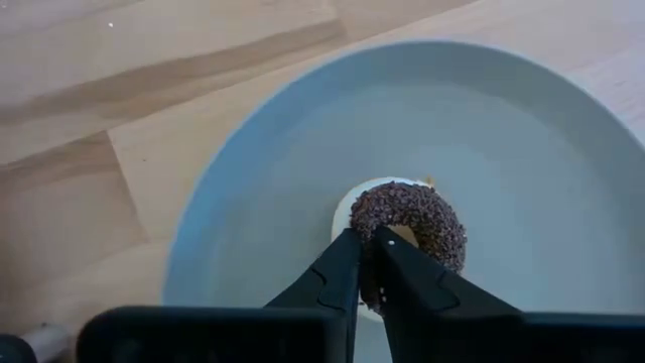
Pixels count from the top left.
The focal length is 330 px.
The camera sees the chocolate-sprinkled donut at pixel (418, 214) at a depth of 0.113 metres.
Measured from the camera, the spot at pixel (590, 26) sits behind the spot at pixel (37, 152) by 0.041 metres.
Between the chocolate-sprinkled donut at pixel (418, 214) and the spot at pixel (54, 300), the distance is 0.133 metres.
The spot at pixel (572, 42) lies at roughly 0.157 metres from the camera.
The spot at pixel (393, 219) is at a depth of 0.111 metres.
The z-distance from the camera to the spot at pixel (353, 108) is 0.123 metres.
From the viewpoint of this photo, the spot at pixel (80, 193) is 0.120 metres away.
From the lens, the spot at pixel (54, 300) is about 0.116 metres away.
